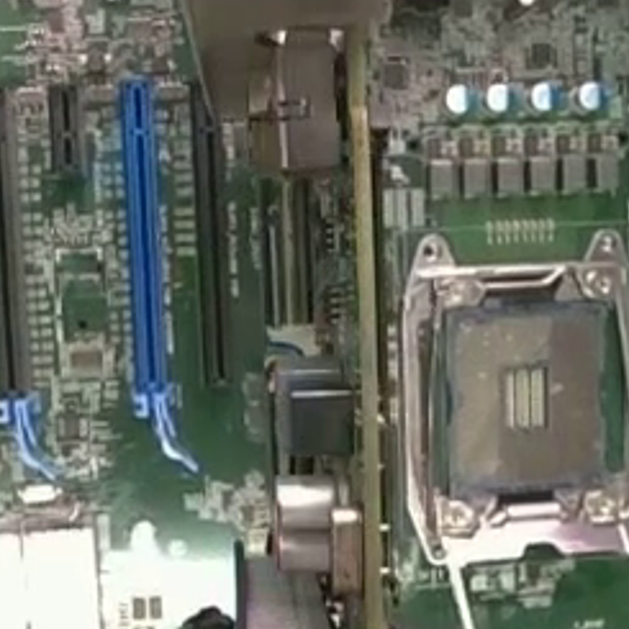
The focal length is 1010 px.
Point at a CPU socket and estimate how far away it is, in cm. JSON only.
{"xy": [519, 381], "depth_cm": 31.6}
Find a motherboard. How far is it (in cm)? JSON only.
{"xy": [34, 278], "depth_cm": 30.2}
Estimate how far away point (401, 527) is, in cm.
31.7
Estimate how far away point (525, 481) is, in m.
0.318
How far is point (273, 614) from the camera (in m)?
0.127
